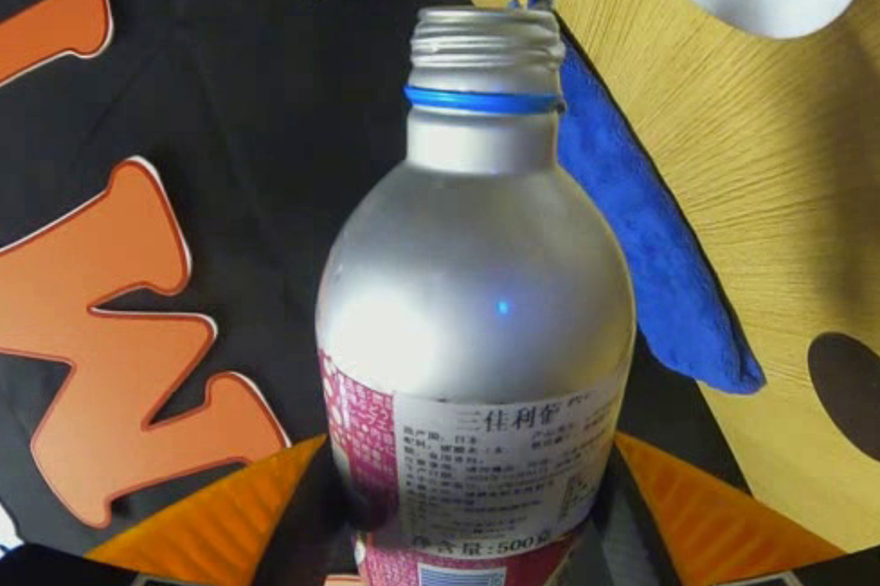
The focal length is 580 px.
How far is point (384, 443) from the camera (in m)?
0.09
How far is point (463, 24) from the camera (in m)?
0.09
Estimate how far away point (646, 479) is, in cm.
11.1
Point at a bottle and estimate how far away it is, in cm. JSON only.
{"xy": [475, 310], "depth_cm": 8.6}
